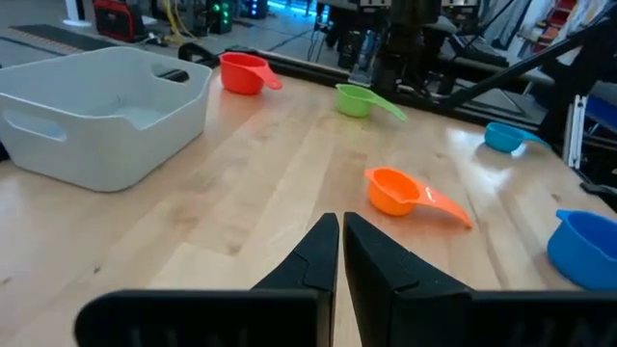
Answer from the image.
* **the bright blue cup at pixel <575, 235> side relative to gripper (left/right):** right
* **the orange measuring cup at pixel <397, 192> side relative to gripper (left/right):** right
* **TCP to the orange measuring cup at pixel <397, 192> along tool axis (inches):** 9
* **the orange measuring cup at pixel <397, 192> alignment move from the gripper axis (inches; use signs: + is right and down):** [3, 3]
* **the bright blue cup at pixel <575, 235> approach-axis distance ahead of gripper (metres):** 0.16
